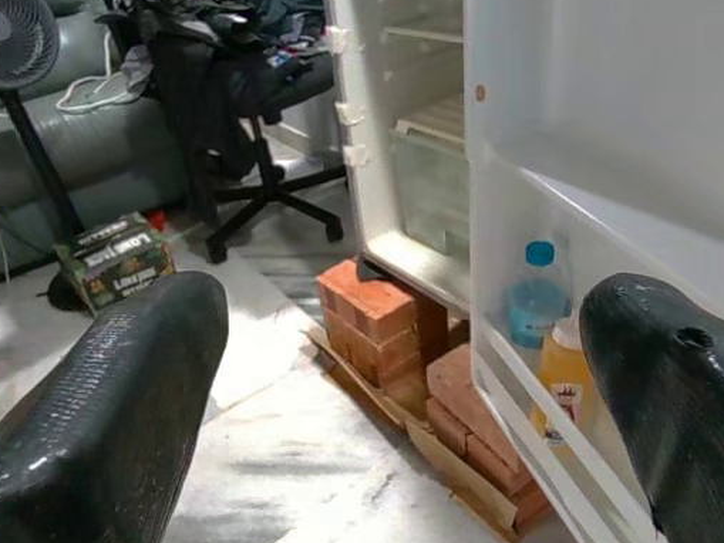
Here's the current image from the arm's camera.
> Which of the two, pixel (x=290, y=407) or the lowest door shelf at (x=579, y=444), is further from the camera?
Pixel (x=290, y=407), I'd say.
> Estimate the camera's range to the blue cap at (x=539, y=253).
Approximately 576 mm.
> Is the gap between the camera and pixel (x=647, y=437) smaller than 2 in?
no
